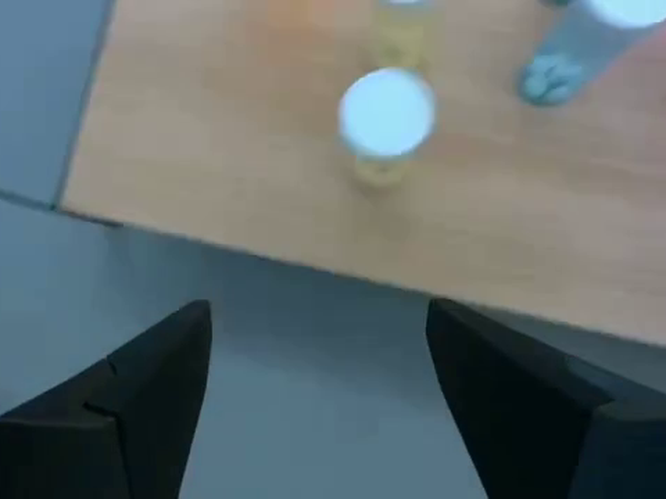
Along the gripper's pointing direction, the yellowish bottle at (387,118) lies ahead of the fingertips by 4cm.
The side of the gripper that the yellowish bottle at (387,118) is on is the right.
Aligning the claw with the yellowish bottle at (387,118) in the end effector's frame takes 2cm to the right and 4cm up.
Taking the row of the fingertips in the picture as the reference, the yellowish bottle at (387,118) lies above it.
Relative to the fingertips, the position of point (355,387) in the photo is lower.
